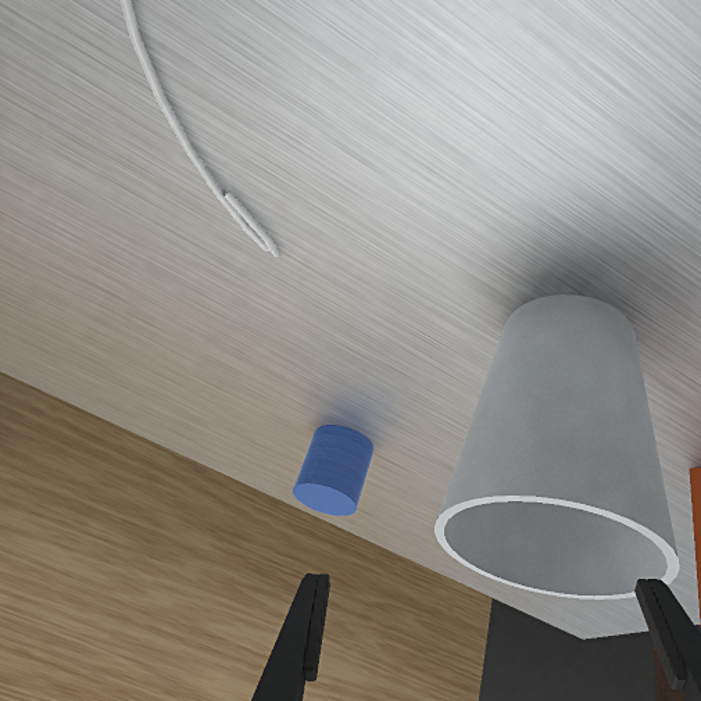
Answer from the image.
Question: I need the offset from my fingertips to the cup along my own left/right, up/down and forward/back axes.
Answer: The cup is 0.026 meters right, 0.003 meters up and 0.042 meters forward.

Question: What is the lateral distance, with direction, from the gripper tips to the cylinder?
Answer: Roughly 0.054 meters left.

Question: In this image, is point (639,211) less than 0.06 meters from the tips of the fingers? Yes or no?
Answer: No.

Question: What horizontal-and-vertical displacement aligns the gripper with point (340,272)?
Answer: Move 0.044 meters left and 0.019 meters up to align with point (340,272).

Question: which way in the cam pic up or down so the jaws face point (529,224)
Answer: Up from the camera's view.

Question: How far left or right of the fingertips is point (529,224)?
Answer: Around 0.022 meters right.

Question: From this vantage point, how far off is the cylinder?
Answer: Roughly 0.310 meters.

